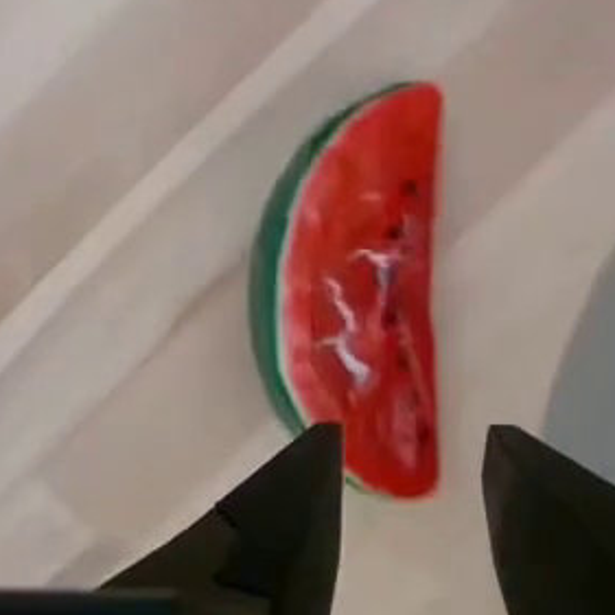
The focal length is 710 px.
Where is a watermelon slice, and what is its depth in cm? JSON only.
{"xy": [357, 296], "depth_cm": 23.9}
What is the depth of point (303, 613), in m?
0.071
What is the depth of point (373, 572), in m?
0.282
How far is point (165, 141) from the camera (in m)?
0.261
